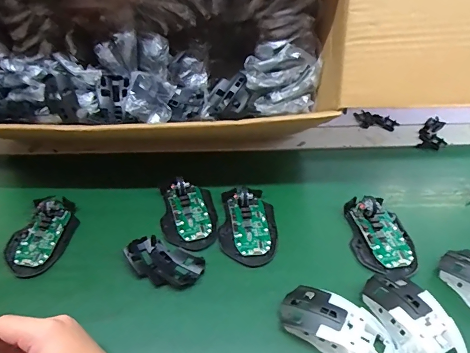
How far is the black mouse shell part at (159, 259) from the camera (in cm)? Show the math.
Endpoints: (125, 247), (197, 280)
Real size: about 9.8 cm
Size in the image = sqrt((197 - 125)^2 + (280 - 247)^2) = 79 px
Focal length: about 370 px
Depth = focal length * real size / size in the image = 370 * 9.8 / 79 = 45.9 cm
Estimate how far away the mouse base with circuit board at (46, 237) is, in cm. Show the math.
Endpoints: (66, 198), (16, 276)
Real size: about 12.4 cm
Size in the image = sqrt((66 - 16)^2 + (276 - 198)^2) = 93 px
Depth = focal length * real size / size in the image = 370 * 12.4 / 93 = 49.3 cm
